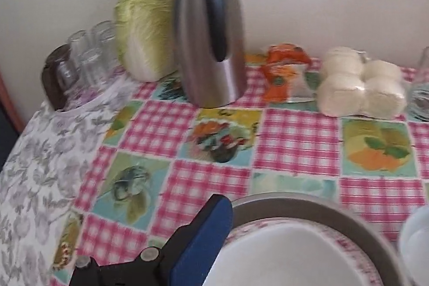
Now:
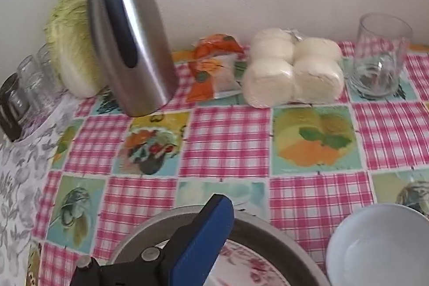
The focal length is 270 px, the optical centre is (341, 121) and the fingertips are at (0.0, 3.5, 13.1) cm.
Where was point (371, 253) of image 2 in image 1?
[426, 245]
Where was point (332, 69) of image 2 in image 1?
[398, 90]
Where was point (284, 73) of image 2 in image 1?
[358, 88]
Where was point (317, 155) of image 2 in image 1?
[380, 162]
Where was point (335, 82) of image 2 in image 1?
[400, 102]
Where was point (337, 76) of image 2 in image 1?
[402, 97]
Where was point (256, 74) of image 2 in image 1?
[334, 86]
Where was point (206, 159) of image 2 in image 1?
[280, 155]
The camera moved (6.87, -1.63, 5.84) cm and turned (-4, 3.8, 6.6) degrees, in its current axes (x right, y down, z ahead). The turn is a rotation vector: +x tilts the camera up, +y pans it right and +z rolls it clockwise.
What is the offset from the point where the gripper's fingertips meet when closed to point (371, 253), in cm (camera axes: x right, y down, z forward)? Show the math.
Match in image 1: (426, 245)
Lens distortion: too large to triangulate
Depth by eye ≈ 24.6 cm
Right of the camera ≈ 3.0 cm
Down from the camera ≈ 13.2 cm
Offset = (right, down, depth) − fingertips = (3.0, 13.2, 24.6) − (0.0, 3.5, 13.1) = (3.0, 9.7, 11.5) cm
Between the fingers? no
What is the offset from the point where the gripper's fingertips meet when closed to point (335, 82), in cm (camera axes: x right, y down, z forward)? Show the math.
Match in image 1: (400, 102)
Lens distortion: small
Corrected for the turn = (400, 102) rotated by (4, -3.8, -6.6) degrees = (378, 78)
Parallax in x = 378 − 335 = 43 px
Pixels from centre = 378 − 341 = 37 px
Depth = (focal length × move right − pixels from centre × move ahead) / parallax = (270 × 6.87 − 37 × 5.84) / 43 = (1854.9 − 216.08) / 43 = 1638.82 / 43 = 38.1 cm
Right of the camera = (x − centre x) × depth / focal length = (335 − 341) × 38.1 / 270 = -0.8 cm
Down from the camera = (y − centre y) × depth / focal length = (82 − 121) × 38.1 / 270 = -5.5 cm
Offset = (right, down, depth) − fingertips = (-0.8, -5.5, 38.1) − (0.0, 3.5, 13.1) = (-0.8, -9.0, 25.0) cm
Between the fingers? no
